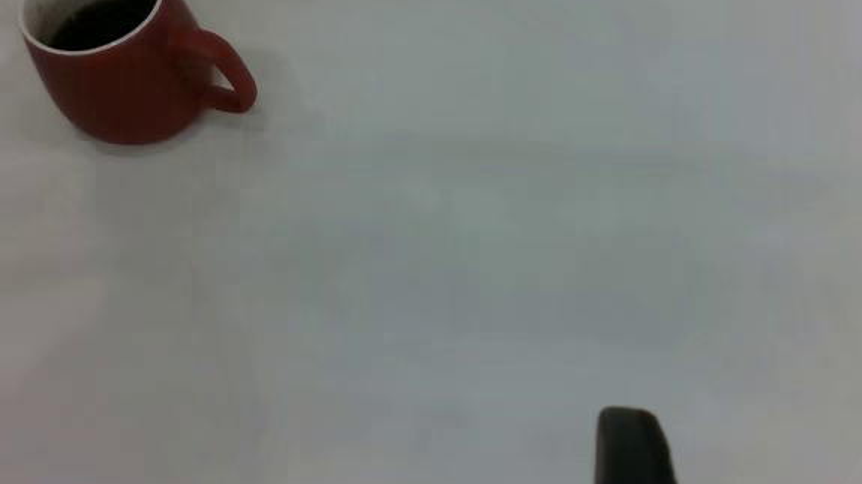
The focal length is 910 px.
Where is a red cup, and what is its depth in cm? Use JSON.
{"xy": [120, 63], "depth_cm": 50.4}
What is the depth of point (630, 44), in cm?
61.2
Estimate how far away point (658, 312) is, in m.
0.514
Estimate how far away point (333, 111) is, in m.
0.583
